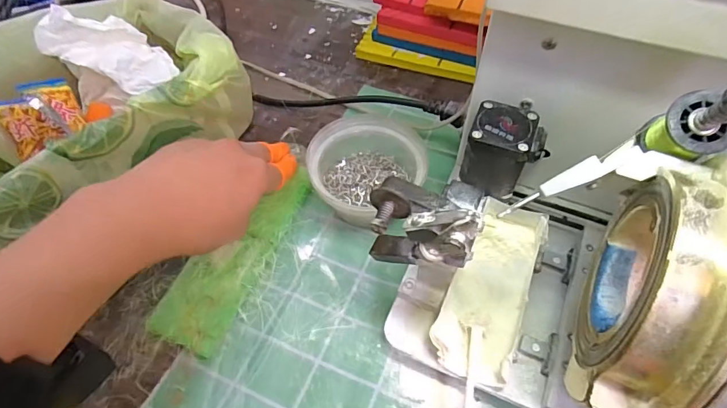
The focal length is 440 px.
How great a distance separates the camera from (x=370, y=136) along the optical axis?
1.290 feet

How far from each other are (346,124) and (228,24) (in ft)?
0.891

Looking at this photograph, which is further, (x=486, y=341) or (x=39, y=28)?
(x=39, y=28)

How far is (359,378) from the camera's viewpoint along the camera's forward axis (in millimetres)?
313

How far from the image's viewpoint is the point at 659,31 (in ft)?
0.689

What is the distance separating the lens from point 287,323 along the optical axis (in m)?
0.336

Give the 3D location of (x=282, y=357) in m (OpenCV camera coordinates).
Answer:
(-0.060, 0.113, 0.323)

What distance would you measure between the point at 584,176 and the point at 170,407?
0.299 metres

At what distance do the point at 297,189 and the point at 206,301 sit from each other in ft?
0.404

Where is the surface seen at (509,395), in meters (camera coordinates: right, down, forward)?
(0.095, 0.125, 0.287)

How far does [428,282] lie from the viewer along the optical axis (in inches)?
12.60

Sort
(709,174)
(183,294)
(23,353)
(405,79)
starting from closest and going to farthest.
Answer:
1. (709,174)
2. (23,353)
3. (183,294)
4. (405,79)

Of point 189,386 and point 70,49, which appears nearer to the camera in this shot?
point 189,386

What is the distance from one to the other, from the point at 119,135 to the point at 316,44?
28.1cm

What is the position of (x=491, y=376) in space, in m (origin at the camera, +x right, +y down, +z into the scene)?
(0.084, 0.113, 0.288)

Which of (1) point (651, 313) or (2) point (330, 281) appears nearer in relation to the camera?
(1) point (651, 313)

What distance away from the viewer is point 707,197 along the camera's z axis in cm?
16.4

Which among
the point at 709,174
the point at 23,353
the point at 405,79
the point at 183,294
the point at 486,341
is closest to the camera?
the point at 709,174

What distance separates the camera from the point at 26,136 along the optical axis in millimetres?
320

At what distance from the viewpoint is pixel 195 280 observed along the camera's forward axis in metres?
0.342

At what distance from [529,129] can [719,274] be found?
0.166 meters

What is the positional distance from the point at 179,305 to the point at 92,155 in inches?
4.98

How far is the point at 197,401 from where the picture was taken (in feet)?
1.003
